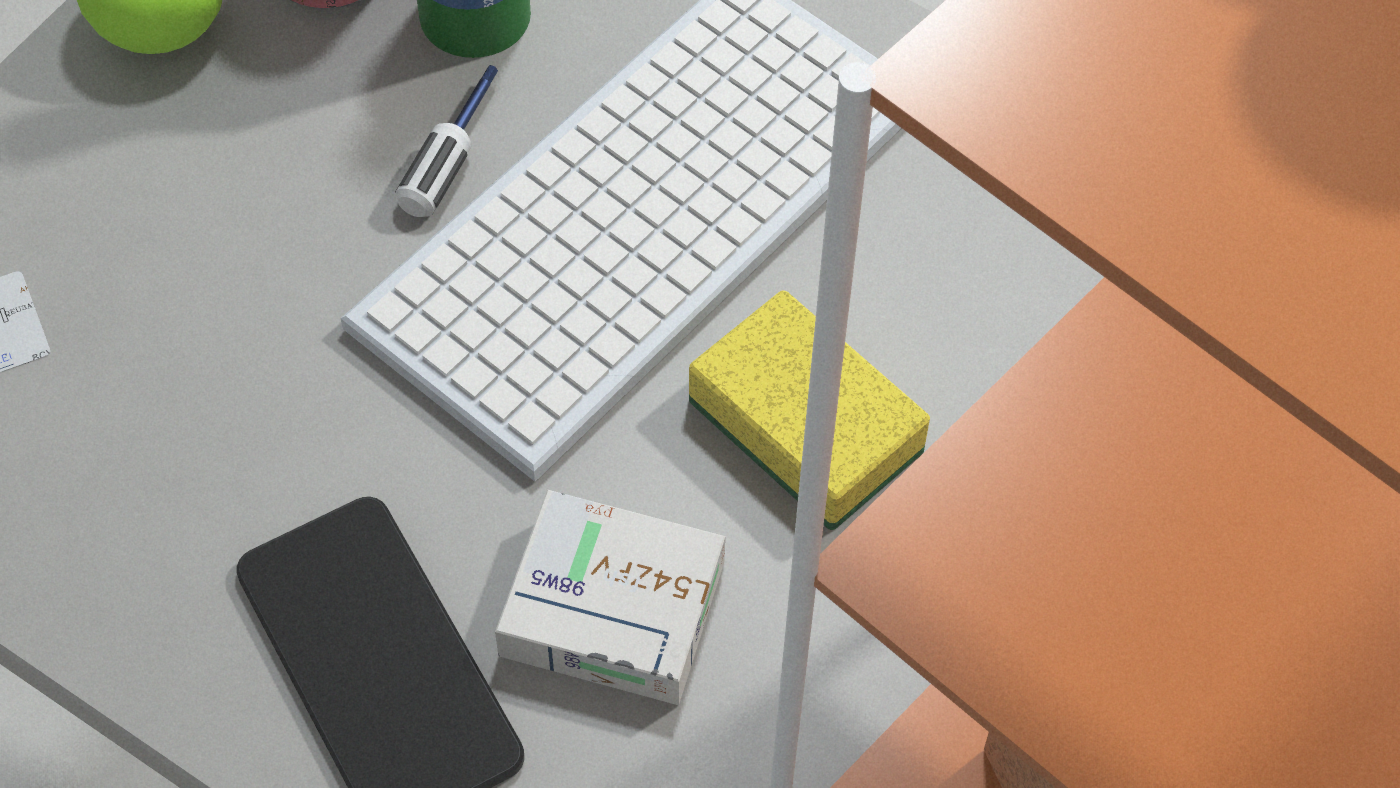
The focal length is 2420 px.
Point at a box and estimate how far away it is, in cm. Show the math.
Position in the image: (611, 597)
Endpoints: (517, 570), (704, 621)
Size in the image = √((704 − 517)² + (621 − 570)²) = 194 px
Physical size ≈ 8.9 cm
Depth = focal length × physical size ÷ size in the image = 2420 × 8.9 ÷ 194 = 111.0 cm
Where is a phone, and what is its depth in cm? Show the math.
Position in the image: (377, 655)
Endpoints: (304, 703), (453, 624)
Size in the image = √((453 − 304)² + (703 − 624)²) = 169 px
Physical size ≈ 7.6 cm
Depth = focal length × physical size ÷ size in the image = 2420 × 7.6 ÷ 169 = 108.8 cm
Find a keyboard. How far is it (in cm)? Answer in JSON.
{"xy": [619, 228], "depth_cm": 121.3}
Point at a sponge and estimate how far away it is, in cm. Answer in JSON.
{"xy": [773, 399], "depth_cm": 114.4}
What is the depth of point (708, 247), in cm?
120.8
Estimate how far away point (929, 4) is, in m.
2.280
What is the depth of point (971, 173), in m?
0.586
